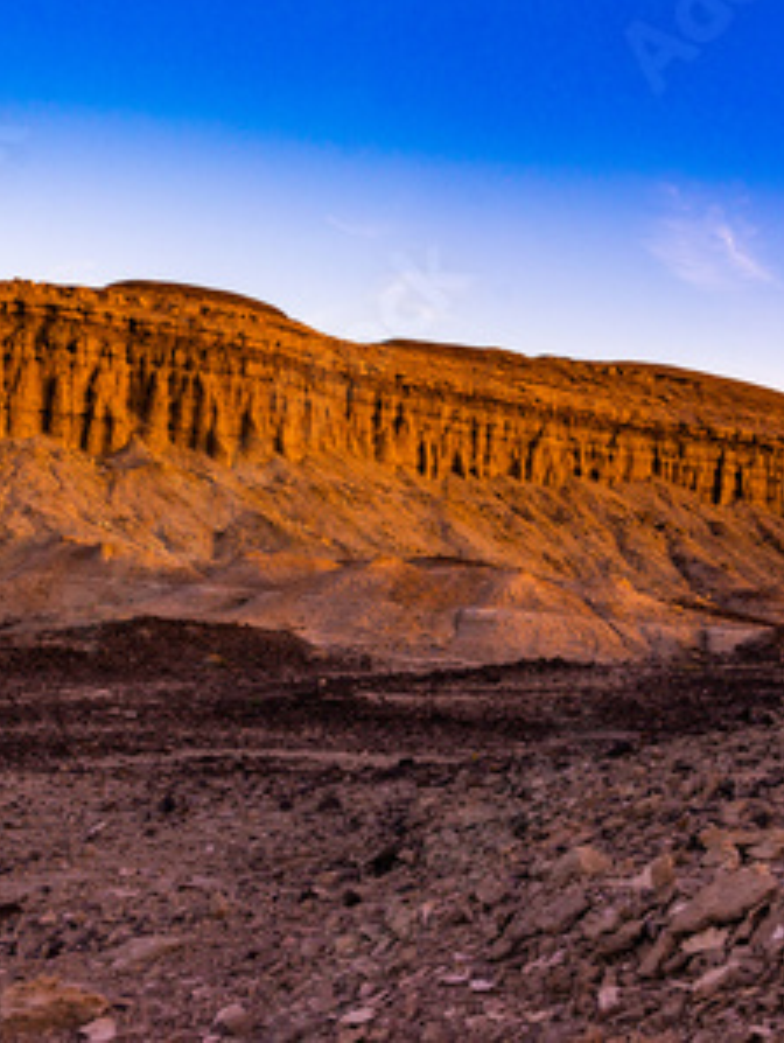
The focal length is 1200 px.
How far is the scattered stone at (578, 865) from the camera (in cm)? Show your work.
Edge pixels: (553, 864), (612, 862)
True size ≈ 31.7 cm
Size in the image = sqrt((612 - 553)^2 + (864 - 862)^2) = 59 px
Depth = focal length * true size / size in the image = 1200 * 31.7 / 59 = 644.7 cm
